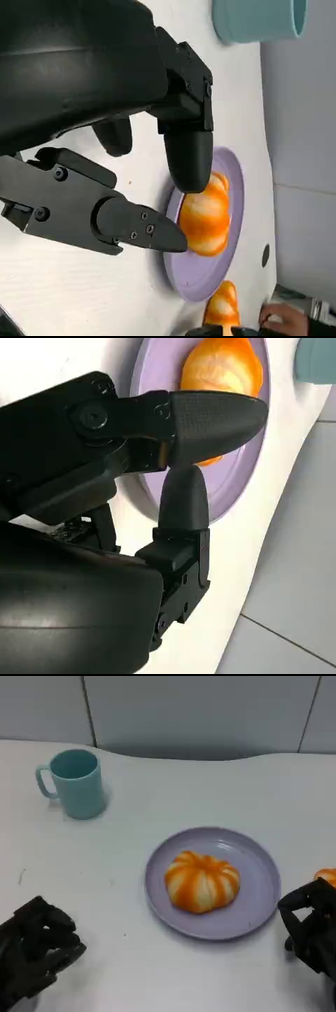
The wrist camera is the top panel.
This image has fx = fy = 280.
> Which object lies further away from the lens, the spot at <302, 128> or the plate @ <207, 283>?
the spot at <302, 128>
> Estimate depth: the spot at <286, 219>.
approximately 0.648 metres
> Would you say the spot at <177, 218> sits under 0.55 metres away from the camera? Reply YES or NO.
YES
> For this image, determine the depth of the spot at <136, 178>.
approximately 0.260 metres
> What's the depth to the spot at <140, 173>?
approximately 0.264 metres
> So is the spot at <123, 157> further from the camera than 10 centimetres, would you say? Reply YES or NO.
YES
